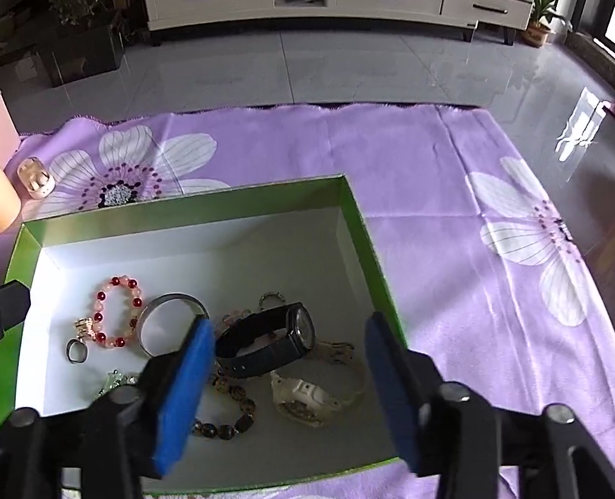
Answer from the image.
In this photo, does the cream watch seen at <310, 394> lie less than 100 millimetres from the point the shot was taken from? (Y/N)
N
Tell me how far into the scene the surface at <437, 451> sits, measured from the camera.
approx. 68 millimetres
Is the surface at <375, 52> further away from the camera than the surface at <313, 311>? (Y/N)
Y
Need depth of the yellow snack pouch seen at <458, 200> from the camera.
yellow snack pouch not found
